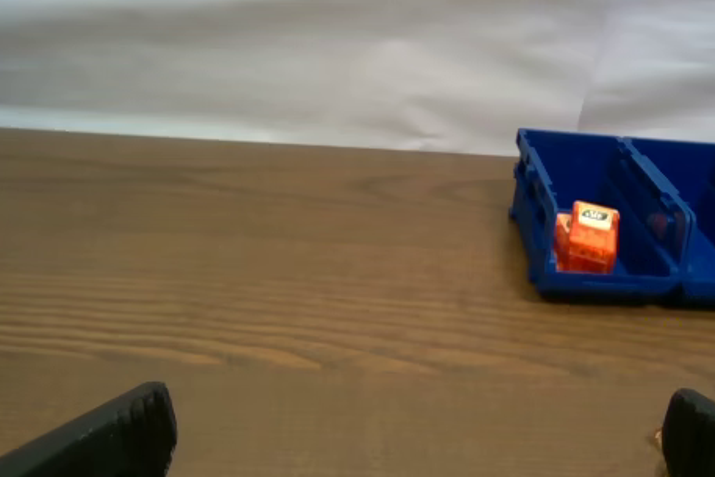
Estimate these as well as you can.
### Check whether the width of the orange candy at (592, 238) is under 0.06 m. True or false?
True

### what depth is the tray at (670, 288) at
Roughly 37.7 cm

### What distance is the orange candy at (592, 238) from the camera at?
Roughly 39.0 cm

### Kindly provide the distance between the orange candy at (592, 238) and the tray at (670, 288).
Roughly 6.7 cm

